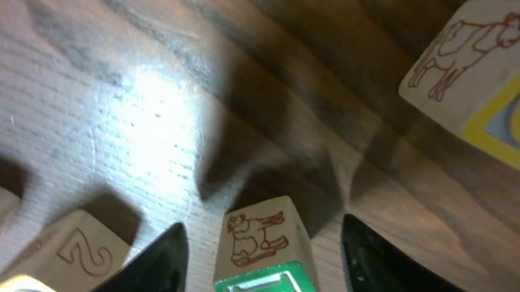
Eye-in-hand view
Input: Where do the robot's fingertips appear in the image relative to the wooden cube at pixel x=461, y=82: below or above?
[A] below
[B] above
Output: [A]
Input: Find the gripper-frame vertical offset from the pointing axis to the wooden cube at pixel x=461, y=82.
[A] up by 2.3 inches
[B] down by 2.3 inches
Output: [A]
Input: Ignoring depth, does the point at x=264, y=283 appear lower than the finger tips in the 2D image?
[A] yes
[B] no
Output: [A]
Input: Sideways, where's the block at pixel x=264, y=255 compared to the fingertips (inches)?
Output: right by 0.1 inches
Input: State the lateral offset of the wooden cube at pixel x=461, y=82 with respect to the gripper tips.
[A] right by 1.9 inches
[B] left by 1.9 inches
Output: [A]
